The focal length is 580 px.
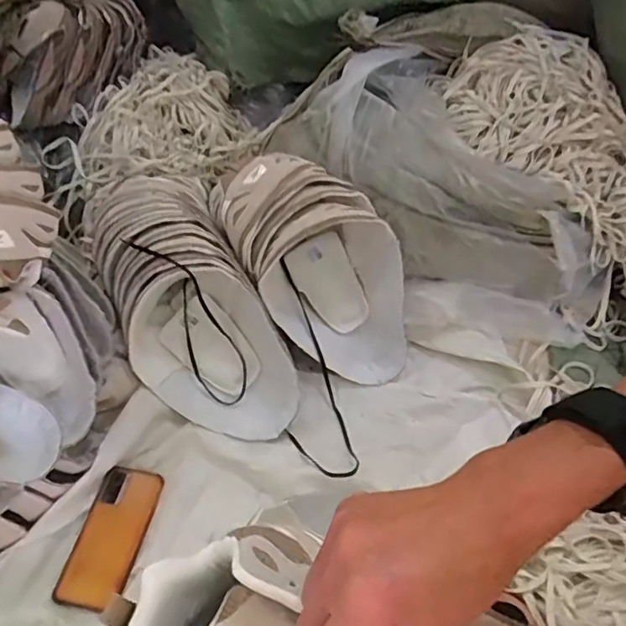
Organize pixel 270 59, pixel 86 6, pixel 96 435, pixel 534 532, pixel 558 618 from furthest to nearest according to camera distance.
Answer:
pixel 270 59
pixel 86 6
pixel 96 435
pixel 558 618
pixel 534 532

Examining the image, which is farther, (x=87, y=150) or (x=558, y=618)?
(x=87, y=150)

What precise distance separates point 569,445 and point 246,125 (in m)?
0.990

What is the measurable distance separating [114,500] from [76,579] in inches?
4.30

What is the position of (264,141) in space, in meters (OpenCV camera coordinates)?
(-0.086, -0.308, 1.034)

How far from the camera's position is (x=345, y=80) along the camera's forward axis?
89.6 cm

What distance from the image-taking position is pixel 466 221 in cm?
80.8

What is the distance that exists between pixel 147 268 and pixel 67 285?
0.099m

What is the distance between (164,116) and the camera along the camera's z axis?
101.5 centimetres

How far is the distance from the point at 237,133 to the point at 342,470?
0.635 m

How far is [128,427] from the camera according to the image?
0.753m

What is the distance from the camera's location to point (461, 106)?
875 mm

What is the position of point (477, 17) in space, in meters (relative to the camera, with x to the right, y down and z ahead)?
(0.298, -0.535, 1.044)

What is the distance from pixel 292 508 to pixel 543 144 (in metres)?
0.638

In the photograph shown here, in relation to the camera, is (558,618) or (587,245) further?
(587,245)

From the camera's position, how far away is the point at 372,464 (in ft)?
2.400

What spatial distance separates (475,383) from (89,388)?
51.5 cm

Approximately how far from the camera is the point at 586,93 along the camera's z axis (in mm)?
918

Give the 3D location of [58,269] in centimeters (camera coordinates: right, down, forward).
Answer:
(-31.5, -5.3, 71.4)

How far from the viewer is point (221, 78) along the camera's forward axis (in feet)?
3.530

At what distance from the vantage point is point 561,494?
0.246 meters

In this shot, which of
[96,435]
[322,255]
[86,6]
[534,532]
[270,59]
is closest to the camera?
[534,532]
